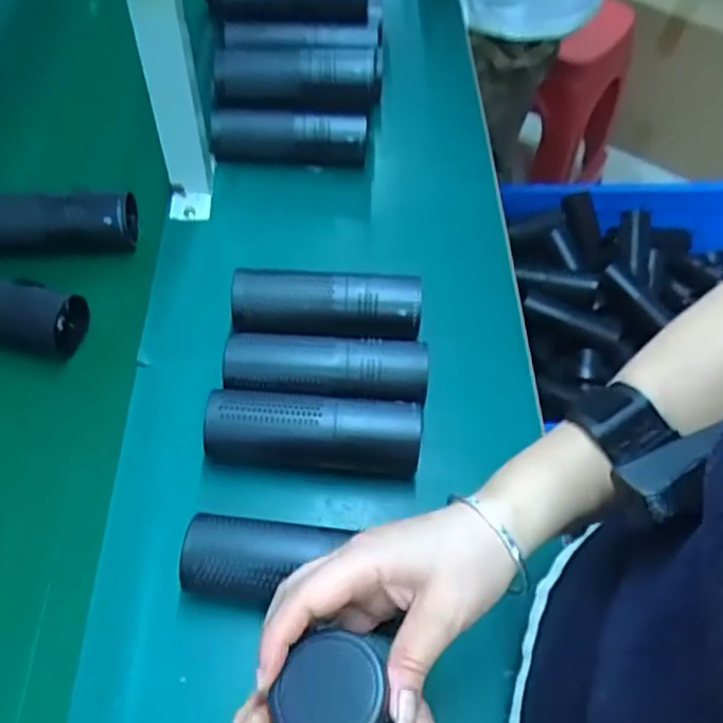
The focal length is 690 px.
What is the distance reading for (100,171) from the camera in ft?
2.31

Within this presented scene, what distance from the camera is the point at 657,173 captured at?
7.193ft

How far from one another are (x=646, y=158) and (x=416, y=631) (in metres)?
2.12

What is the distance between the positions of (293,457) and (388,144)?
426mm

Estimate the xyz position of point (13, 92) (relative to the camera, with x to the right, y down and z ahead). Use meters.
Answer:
(-0.329, -0.254, 0.654)

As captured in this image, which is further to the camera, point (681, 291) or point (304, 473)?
point (681, 291)

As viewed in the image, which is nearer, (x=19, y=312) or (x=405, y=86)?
(x=19, y=312)

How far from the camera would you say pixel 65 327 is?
60.4 cm

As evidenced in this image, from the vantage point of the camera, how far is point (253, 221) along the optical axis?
710 millimetres

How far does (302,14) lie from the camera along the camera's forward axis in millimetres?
763

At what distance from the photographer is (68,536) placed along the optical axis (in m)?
0.66

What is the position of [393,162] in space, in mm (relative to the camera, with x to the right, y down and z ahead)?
(37, -225, 782)

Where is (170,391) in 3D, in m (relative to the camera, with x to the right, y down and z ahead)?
(-0.162, 0.026, 0.587)

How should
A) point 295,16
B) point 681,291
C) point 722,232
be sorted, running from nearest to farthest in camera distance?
point 295,16
point 681,291
point 722,232

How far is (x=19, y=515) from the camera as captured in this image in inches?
25.61

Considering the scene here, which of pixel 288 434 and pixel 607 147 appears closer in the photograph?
pixel 288 434

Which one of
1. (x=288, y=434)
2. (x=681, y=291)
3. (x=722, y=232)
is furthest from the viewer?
(x=722, y=232)

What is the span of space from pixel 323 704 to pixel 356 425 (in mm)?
237

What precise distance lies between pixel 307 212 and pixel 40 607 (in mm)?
469

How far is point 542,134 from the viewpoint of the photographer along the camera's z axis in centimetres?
177.2

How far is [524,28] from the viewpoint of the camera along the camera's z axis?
1.09 m

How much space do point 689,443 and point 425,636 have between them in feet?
0.51

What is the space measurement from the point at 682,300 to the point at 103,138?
1048 mm
